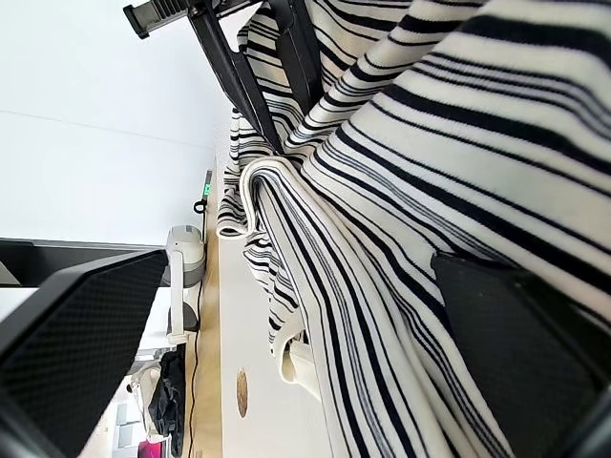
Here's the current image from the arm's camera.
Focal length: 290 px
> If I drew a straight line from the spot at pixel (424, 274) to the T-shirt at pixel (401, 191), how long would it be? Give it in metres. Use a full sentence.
The straight-line distance between the spot at pixel (424, 274) and the T-shirt at pixel (401, 191) is 0.033 metres.
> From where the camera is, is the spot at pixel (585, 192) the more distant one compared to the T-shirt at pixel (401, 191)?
No
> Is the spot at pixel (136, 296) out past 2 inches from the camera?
Yes
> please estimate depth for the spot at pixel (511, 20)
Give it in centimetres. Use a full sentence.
Looking through the camera, the spot at pixel (511, 20) is about 7.8 centimetres away.
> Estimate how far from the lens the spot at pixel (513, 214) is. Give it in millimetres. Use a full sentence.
Seen from the camera, the spot at pixel (513, 214) lies at a depth of 89 millimetres.
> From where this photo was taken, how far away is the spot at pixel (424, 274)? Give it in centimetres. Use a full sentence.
The distance from the camera to the spot at pixel (424, 274) is 11.0 centimetres.
